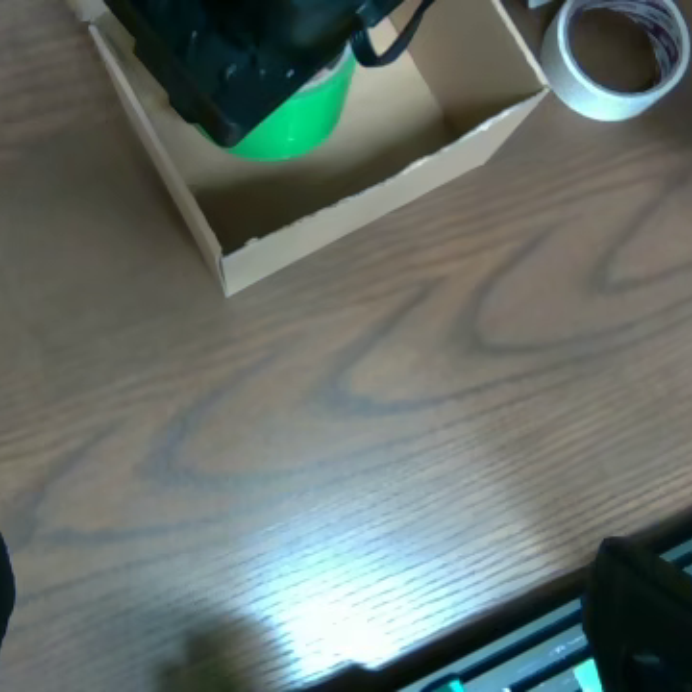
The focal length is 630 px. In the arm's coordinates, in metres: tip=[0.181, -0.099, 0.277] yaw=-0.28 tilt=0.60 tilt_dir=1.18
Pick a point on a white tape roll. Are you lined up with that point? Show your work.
White tape roll: at (604, 104)
Going straight down, the gripper lands at: (256, 468)
Error right in the image ≈ 0.220 m
Error up in the image ≈ 0.234 m
Image right, in the arm's axes = (cos(yaw), sin(yaw)) = (cos(-0.28), sin(-0.28)) = (0.961, -0.276)
Image up, in the arm's axes = (-sin(yaw), cos(yaw)) = (0.276, 0.961)
Move = error right × image right + error up × image up = 0.220 × (0.961, -0.276) + 0.234 × (0.276, 0.961) = (0.276, 0.164) m
Goal = tip + move = (0.181, -0.099) + (0.276, 0.164) = (0.457, 0.065) m
Length of the move = √(0.276² + 0.164²) = 0.321 m
Lined up (within 0.02 m)? 0.321 ≥ 0.02, so no
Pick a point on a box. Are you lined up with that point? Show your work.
Box: at (437, 106)
Going straight down, the gripper lands at: (256, 468)
Error right in the image ≈ 0.115 m
Error up in the image ≈ 0.237 m
Image right, in the arm's axes = (cos(yaw), sin(yaw)) = (cos(-0.28), sin(-0.28)) = (0.961, -0.276)
Image up, in the arm's axes = (-sin(yaw), cos(yaw)) = (0.276, 0.961)
Move = error right × image right + error up × image up = 0.115 × (0.961, -0.276) + 0.237 × (0.276, 0.961) = (0.176, 0.196) m
Goal = tip + move = (0.181, -0.099) + (0.176, 0.196) = (0.357, 0.097) m
Length of the move = √(0.176² + 0.196²) = 0.263 m
Lined up (within 0.02 m)? 0.263 ≥ 0.02, so no
